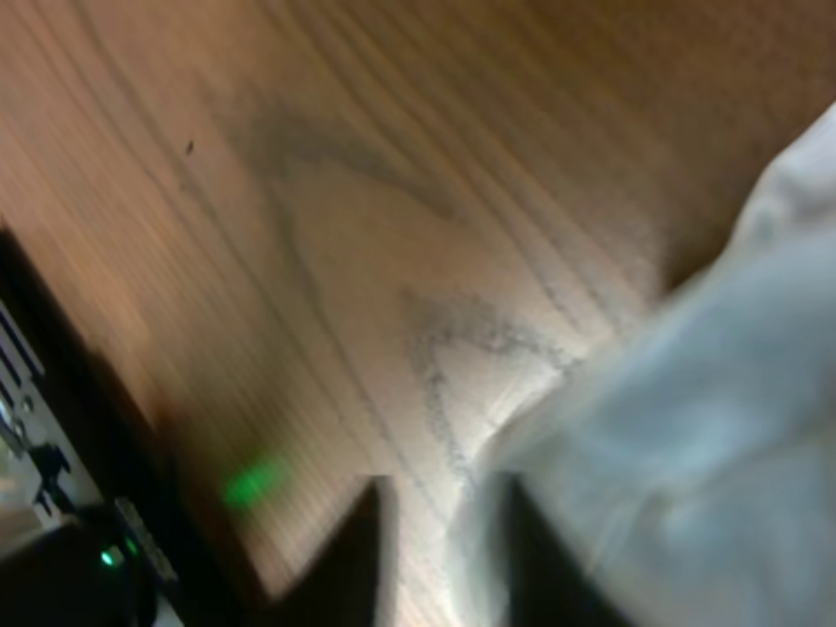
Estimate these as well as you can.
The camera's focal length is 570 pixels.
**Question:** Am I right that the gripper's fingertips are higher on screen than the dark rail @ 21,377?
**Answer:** no

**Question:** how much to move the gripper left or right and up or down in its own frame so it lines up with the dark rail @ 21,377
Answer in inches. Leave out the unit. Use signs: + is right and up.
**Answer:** [-8.7, -3.2]

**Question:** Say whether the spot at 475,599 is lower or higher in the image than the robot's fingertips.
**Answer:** lower

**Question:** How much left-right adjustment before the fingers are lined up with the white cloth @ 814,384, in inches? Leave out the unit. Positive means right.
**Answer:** 3.2

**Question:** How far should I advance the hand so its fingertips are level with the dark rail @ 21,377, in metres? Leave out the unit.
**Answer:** 0.178

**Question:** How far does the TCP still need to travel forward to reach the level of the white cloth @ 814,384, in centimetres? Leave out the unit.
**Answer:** 3.5

